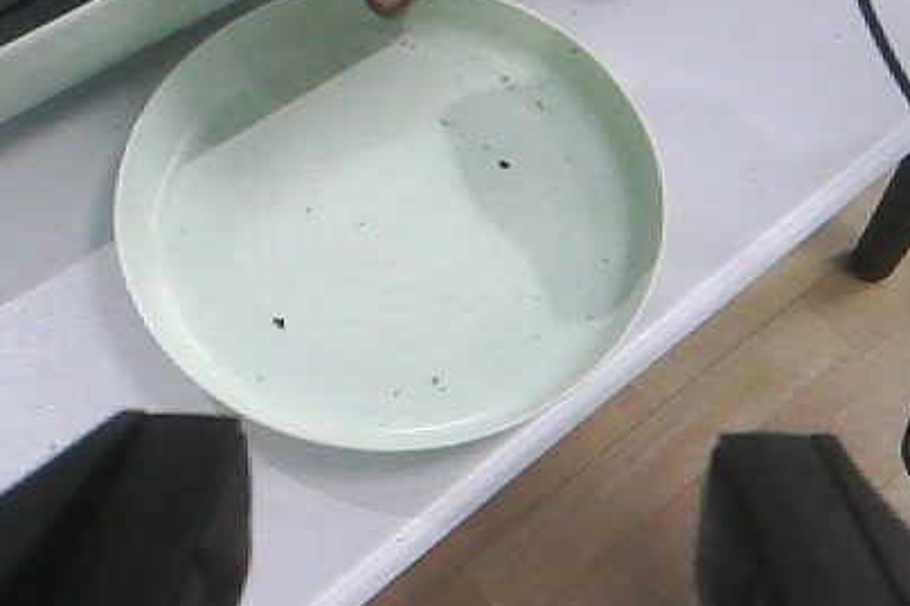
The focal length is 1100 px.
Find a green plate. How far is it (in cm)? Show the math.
Pixel: (388, 226)
Opposite edges: (115, 211), (662, 224)
Span in pixels = sqrt((662 - 115)**2 + (224 - 211)**2) = 547 px
True span ~ 18.4 cm
Depth = focal length * true span / span in pixels = 1100 * 18.4 / 547 = 37.0 cm
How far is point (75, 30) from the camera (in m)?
0.36
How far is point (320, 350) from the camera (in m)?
0.36
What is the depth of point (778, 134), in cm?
42.3
